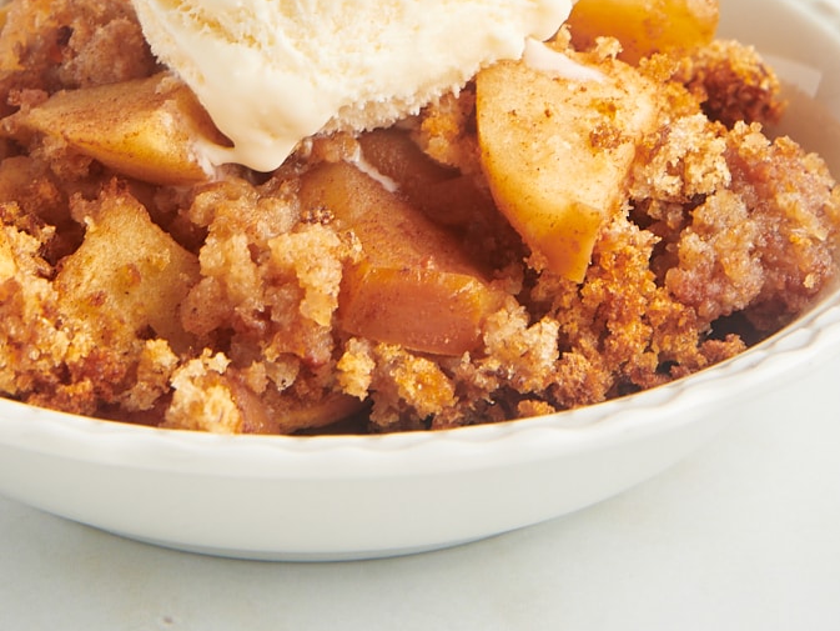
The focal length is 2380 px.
Judging from the image, how far is pixel (184, 141) from the cooked apple slice at pixel (561, 149)?
A. 46 millimetres
B. 109 millimetres
C. 71 millimetres
A.

Distance from camera: which is greater, pixel (839, 79) or pixel (210, 501)?
A. pixel (839, 79)
B. pixel (210, 501)
A.

Distance of the cooked apple slice at pixel (561, 149) from the lens?
A. 126 millimetres
B. 291 millimetres
C. 83 millimetres
D. 192 millimetres
B.

Work out how far pixel (184, 141) is from the camera's viewpoint.
A. 493 millimetres
B. 294 millimetres
B.

How much distance separates the camera from pixel (561, 139)?
A. 998 millimetres
B. 1841 millimetres
C. 293 millimetres
D. 540 millimetres
C.

